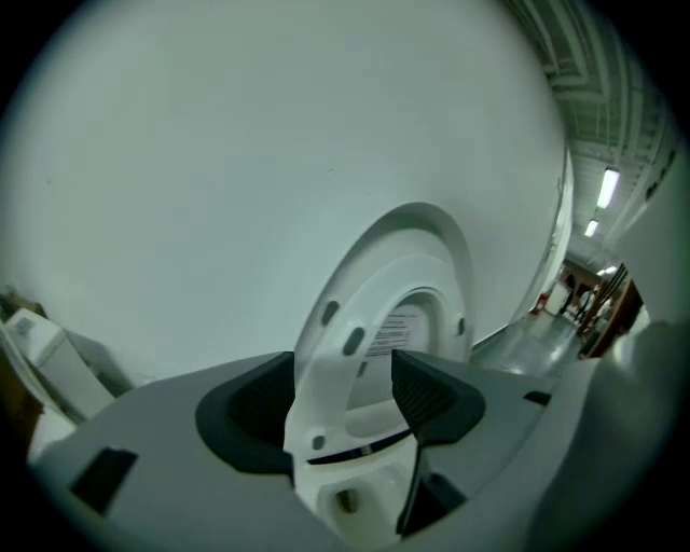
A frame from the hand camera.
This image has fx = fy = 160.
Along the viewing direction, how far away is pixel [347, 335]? 0.198 m
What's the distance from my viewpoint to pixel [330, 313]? 0.249 m
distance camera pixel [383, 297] 0.213 m
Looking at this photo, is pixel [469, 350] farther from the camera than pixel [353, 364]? Yes
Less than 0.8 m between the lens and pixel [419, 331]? Yes
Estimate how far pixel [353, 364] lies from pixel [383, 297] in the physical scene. 0.100 m
